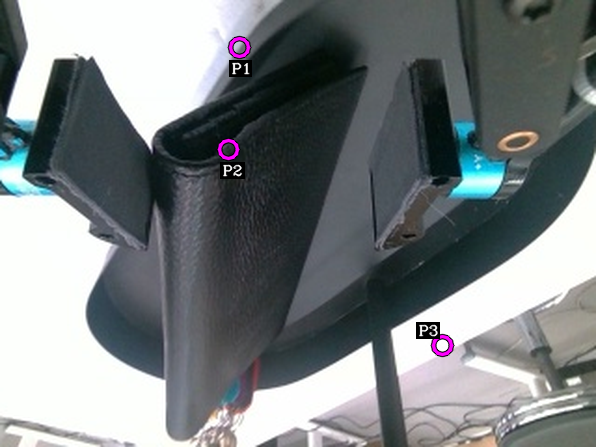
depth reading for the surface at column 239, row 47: 0.156 meters
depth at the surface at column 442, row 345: 0.345 meters
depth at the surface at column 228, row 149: 0.096 meters
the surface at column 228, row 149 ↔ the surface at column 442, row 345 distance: 0.310 meters
